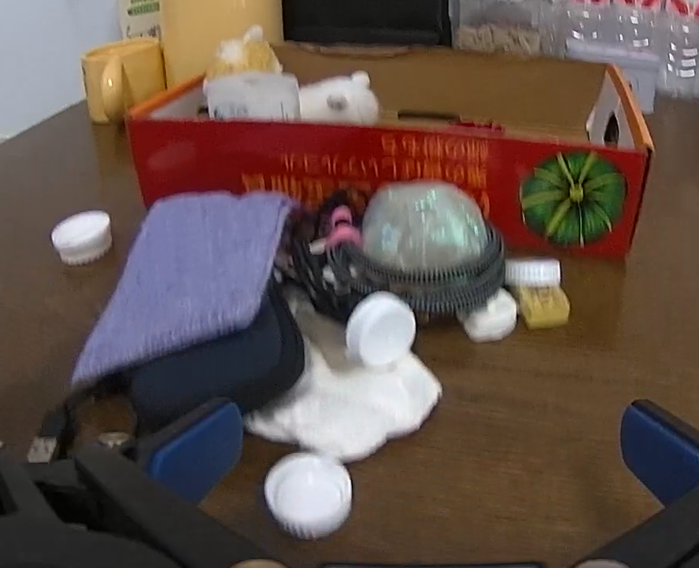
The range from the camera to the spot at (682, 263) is 31.2 cm.
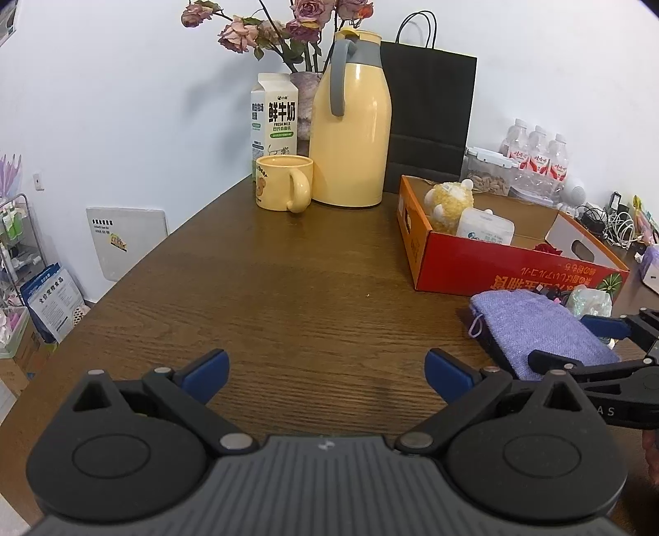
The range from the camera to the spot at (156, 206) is 87.4 cm.
